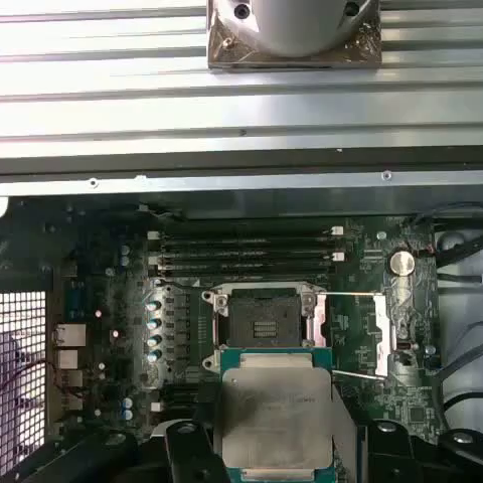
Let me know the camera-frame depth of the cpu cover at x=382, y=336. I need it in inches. The camera is 12.4 inches from the cpu cover at x=382, y=336.
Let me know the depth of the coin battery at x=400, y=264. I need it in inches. The camera is 12.8 inches from the coin battery at x=400, y=264.
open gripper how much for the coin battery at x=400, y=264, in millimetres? I'd say 21 millimetres.
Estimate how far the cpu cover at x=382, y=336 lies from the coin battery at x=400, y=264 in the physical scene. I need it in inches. They're about 2.4 inches apart.
